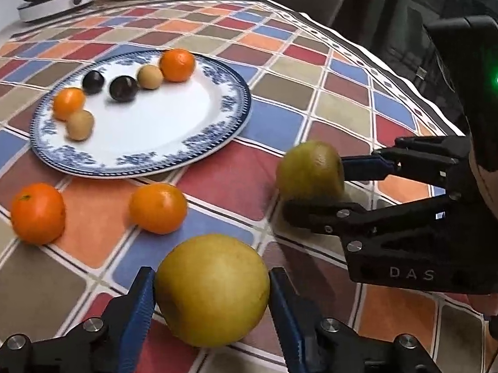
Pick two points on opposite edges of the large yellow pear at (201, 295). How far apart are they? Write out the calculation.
Physical span ≈ 4.5 cm
Endpoints: (162, 315), (264, 264)
Apparent span = √((264 − 162)² + (315 − 264)²) = 114 px
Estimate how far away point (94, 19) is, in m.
0.467
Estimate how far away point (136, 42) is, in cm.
35.9
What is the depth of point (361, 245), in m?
0.106
